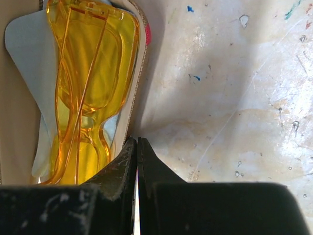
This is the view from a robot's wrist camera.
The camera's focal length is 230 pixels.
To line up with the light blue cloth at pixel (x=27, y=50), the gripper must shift left.
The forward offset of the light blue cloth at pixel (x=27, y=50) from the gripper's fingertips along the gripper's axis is 1.5cm.
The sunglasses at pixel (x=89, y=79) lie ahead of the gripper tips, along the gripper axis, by 1.7cm.
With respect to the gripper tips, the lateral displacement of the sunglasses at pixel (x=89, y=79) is 2.8cm to the left.
